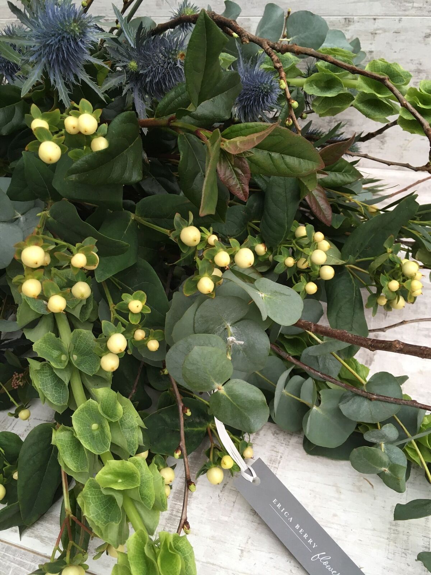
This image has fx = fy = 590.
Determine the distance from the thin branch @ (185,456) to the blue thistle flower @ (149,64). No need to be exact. 22 cm.
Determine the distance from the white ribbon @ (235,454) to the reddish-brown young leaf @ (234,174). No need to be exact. 17 cm.
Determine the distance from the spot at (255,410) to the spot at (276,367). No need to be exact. 7 cm.
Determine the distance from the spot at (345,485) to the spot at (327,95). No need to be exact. 26 cm.
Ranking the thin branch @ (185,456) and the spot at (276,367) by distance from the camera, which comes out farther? The spot at (276,367).
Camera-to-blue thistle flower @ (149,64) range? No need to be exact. 33 cm.
